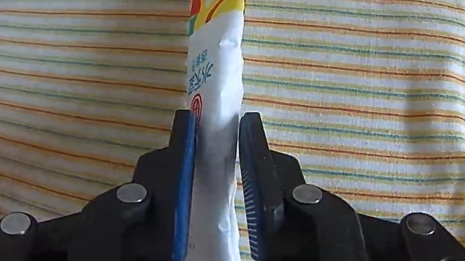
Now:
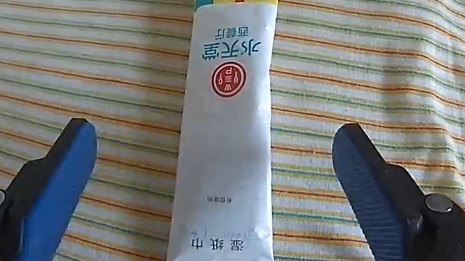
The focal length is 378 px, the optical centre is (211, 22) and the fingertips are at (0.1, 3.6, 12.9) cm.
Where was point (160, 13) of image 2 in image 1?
[160, 46]
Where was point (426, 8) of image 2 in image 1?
[451, 21]
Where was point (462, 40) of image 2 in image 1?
out of view
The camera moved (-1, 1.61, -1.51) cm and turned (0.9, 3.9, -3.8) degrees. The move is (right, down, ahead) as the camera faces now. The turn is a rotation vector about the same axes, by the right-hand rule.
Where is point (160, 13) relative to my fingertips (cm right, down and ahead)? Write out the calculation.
In image 1: (160, 46)
Lens distortion: small
Corrected for the turn = (160, 46) rotated by (-0.9, -3.9, 3.8) degrees = (132, 48)
Disparity in y = 48 - 13 = 35 px
Pixels from centre = 48 - 22 = 26 px
Depth = (focal length · move down - pixels from centre · move ahead) / disparity = (378 · 1.61 - 26 · (-1.51)) / 35 = (608.58 - (-39.26)) / 35 = 647.84 / 35 = 18.5 cm
Right of the camera = (x - centre x) · depth / focal length = (160 - 211) · 18.5 / 378 = -2.5 cm
Down from the camera = (y - centre y) · depth / focal length = (13 - 22) · 18.5 / 378 = -0.4 cm
From the fingertips = (right, down, depth) - fingertips = (-2.5, -0.4, 18.5) - (0.1, 3.6, 12.9) = (-2.6, -4.0, 5.6) cm
If I closed now, would that point be between the fingertips? no
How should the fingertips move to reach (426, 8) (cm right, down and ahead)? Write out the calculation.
In image 1: (451, 21)
Lens distortion: too large to triangulate
Depth by eye ≈ 17.8 cm
Right of the camera ≈ 11.5 cm
Down from the camera ≈ -0.7 cm
From the fingertips = (right, down, depth) - fingertips = (11.5, -0.7, 17.8) - (0.1, 3.6, 12.9) = (11.4, -4.3, 4.9) cm
If I closed now, would that point be between the fingertips? no
